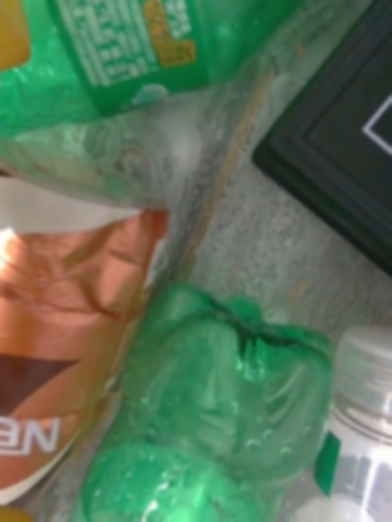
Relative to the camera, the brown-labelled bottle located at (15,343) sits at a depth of 0.11 m.
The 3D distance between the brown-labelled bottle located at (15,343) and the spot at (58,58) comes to 0.07 m.
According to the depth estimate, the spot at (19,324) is 0.10 m from the camera.
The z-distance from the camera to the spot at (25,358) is 0.11 m.
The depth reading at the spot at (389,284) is 0.16 m.
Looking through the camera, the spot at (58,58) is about 0.10 m away.
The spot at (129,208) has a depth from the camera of 0.11 m.
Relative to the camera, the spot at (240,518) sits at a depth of 0.11 m.
